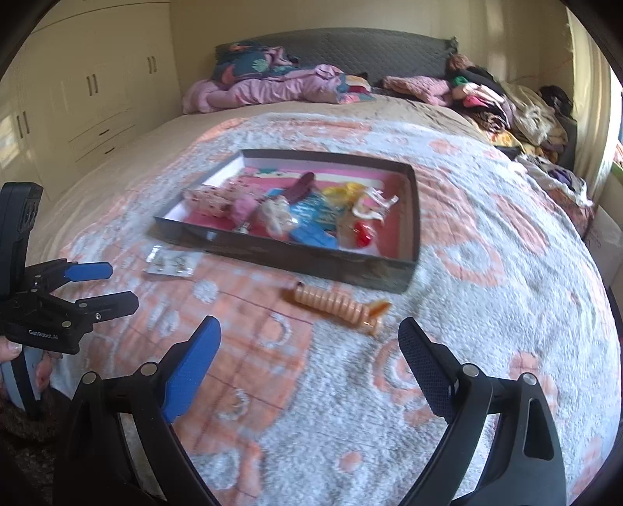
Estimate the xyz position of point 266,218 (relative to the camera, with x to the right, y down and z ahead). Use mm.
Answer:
(-47, -40, 254)

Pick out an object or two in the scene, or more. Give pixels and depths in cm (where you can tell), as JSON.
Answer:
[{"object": "orange spiral hair clip", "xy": [339, 305], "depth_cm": 18.5}, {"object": "dark shallow tray", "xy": [311, 265], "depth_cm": 21.3}, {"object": "wardrobe", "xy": [90, 97]}]

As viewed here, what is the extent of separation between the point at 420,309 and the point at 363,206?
0.391ft

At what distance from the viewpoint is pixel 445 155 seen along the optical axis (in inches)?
18.49

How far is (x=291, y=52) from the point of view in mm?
1478

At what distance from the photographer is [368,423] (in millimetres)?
129

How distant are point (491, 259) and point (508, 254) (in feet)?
0.121

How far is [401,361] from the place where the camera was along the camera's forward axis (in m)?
0.158

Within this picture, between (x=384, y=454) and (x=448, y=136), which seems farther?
(x=448, y=136)

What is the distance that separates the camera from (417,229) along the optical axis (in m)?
0.217

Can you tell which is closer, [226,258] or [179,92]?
[226,258]

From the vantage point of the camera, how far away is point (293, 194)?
1.029 feet

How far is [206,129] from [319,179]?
2.539 feet

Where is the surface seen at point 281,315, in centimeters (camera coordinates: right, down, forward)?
(-2.3, 5.0, 19.7)

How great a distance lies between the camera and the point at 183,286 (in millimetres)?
218

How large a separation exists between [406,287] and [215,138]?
68.9 centimetres

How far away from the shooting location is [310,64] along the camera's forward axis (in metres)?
1.517

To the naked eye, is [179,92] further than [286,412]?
Yes
